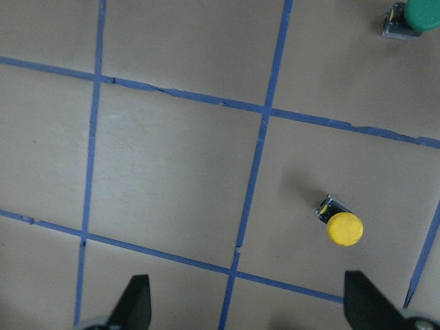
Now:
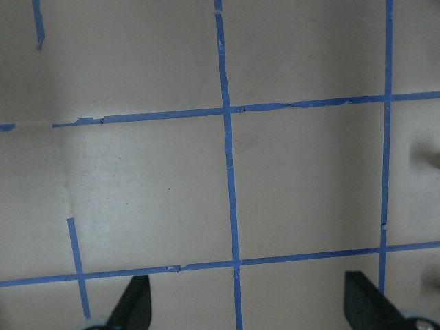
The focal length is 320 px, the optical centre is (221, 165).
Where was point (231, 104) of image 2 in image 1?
[102, 73]
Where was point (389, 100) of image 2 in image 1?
[268, 113]
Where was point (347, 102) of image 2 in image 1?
[220, 103]
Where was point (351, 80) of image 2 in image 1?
[230, 80]
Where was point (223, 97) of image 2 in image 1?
[96, 63]
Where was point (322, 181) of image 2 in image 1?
[181, 180]
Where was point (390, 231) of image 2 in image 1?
[244, 256]
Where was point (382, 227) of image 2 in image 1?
[236, 249]
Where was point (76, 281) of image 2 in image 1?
out of view
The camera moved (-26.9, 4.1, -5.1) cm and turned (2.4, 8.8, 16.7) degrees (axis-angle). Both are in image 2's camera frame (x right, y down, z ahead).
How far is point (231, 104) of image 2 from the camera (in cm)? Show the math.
Match in image 1: (102, 73)
Lens distortion: small
Without the rotation = (102, 73) rotated by (-2.4, -8.8, -16.7) degrees = (22, 128)
Parallax in x = 22 − 231 = -209 px
Pixels from centre = 22 − 221 = -199 px
Depth = (focal length × move right − pixels from centre × move ahead) / parallax = (320 × (-26.9) − (-199) × (-5.1)) / (-209) = (-8608 − 1014.9) / (-209) = -9622.9 / (-209) = 46.0 cm
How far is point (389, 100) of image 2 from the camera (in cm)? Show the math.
Match in image 1: (268, 113)
Lens distortion: small
Without the rotation = (268, 113) rotated by (-2.4, -8.8, -16.7) degrees = (204, 123)
Parallax in x = 204 − 389 = -185 px
Pixels from centre = 204 − 221 = -17 px
Depth = (focal length × move right − pixels from centre × move ahead) / parallax = (320 × (-26.9) − (-17) × (-5.1)) / (-185) = (-8608 − 86.7) / (-185) = -8694.7 / (-185) = 47.0 cm
